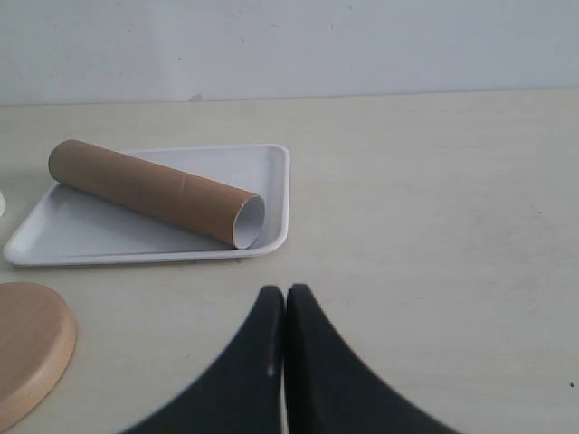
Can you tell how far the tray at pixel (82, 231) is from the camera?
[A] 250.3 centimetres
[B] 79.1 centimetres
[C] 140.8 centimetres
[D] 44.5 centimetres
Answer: D
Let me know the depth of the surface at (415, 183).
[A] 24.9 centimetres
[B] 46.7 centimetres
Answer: B
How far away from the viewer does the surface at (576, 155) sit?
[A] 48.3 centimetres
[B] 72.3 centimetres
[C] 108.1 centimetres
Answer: A
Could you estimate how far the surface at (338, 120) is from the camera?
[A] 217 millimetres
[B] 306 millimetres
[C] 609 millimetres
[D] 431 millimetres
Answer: C
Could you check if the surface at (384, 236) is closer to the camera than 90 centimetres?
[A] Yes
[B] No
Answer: A
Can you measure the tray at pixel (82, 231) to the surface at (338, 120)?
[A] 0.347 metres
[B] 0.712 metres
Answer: A
